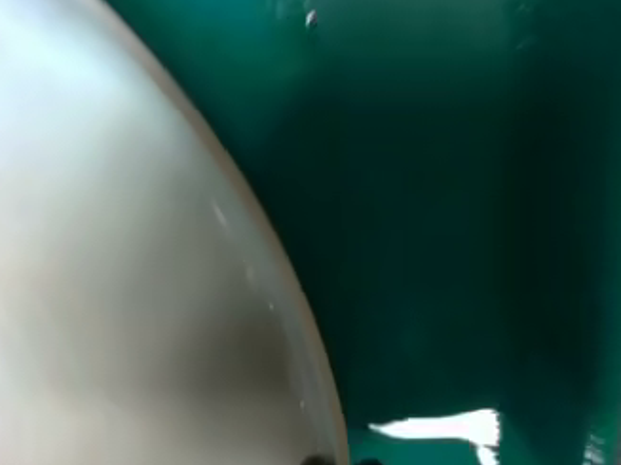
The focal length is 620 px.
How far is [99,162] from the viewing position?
10.2cm

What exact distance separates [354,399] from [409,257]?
28 mm

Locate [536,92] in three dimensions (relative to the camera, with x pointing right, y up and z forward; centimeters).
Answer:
(3.3, 2.0, 8.8)

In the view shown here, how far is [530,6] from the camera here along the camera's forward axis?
0.09m

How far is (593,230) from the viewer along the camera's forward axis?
3.64 inches

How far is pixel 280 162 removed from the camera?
0.10 m

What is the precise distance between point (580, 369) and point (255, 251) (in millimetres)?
57

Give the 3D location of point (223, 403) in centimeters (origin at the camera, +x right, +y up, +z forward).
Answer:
(-1.5, -3.0, 10.8)

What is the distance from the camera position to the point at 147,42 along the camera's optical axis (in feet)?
0.32

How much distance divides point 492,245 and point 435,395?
0.091 ft

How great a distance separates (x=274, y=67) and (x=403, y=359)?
5.2cm

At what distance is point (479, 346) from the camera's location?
0.10 metres

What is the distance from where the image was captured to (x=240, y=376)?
106 millimetres

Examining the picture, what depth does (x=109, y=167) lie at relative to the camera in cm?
10.2

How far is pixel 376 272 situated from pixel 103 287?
0.05m

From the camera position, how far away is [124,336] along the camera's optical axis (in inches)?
4.31

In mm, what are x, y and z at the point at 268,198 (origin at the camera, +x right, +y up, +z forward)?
(-7, 5, 100)

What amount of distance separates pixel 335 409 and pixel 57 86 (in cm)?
6.9
